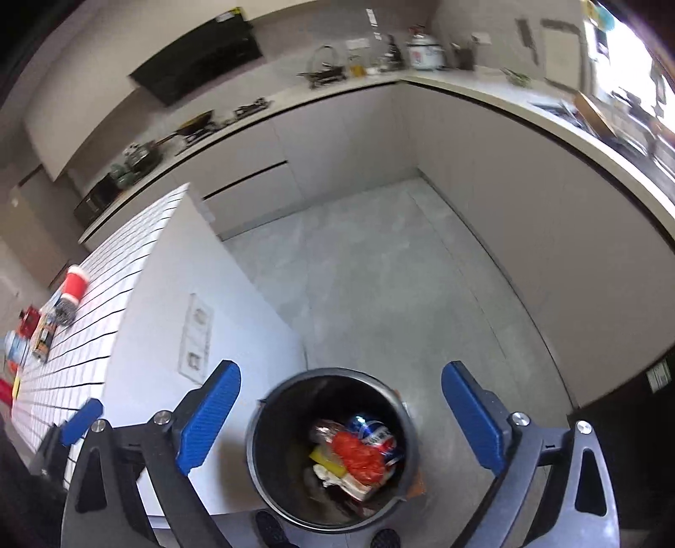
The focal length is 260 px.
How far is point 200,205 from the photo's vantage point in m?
0.579

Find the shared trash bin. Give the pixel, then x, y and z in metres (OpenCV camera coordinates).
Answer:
(253,439), at (-0.123, 0.212, 0.312)

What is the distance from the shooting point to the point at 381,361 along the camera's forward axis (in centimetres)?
102.3

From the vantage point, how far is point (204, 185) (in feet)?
4.899

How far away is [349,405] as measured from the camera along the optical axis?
1.440 ft

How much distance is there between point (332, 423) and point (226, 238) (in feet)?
5.972

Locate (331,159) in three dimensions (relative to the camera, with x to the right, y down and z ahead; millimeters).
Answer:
(-56, -862, 1555)

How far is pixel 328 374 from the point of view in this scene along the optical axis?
0.347 m

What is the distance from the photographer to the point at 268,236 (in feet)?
5.777

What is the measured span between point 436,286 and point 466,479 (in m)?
0.860

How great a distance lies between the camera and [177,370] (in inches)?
14.72

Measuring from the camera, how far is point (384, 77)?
1.174 meters

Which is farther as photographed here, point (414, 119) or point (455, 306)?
point (414, 119)

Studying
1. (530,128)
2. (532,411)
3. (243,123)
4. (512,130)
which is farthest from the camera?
(243,123)

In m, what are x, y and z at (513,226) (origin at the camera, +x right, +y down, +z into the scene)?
(0.685, -0.251, 0.838)

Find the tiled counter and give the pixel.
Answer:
(97, 270)

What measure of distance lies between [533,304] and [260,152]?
66.77 inches

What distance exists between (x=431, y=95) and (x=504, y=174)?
59.0cm
